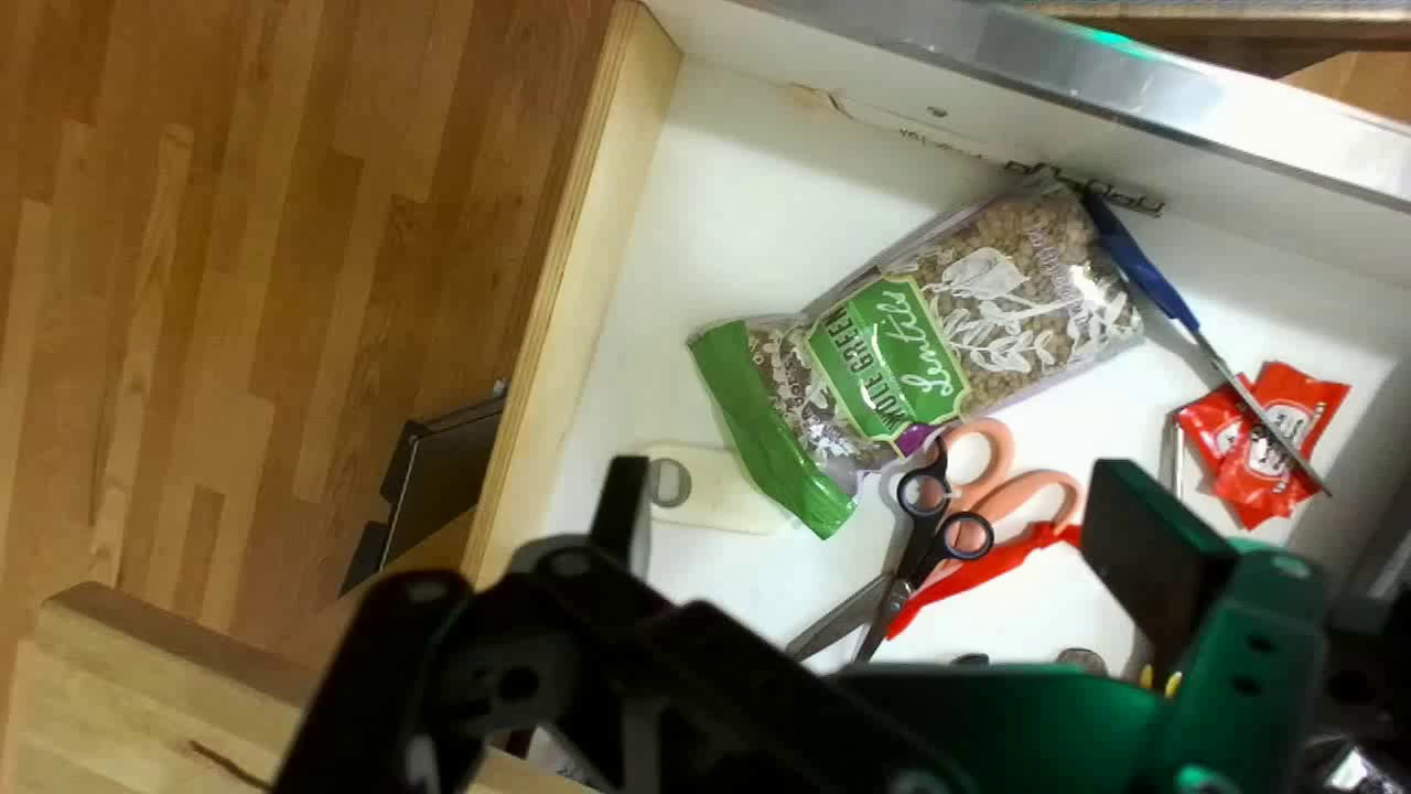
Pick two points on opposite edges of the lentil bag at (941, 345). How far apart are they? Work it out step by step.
Actual span ≈ 21.1 cm
Edges: (736, 448), (1111, 260)
Apparent span = √((1111 - 736)² + (448 - 260)²) = 419 px
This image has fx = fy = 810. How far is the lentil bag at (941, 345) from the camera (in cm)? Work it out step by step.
Distance from the camera = focal length · actual span / apparent span = 810 · 21.1 / 419 = 40.8 cm
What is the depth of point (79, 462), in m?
1.507
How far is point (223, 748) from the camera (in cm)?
33.9
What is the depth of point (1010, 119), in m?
0.346
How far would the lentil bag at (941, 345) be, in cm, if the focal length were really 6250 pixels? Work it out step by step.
Distance from the camera = focal length · actual span / apparent span = 6250 · 21.1 / 419 = 314.7 cm
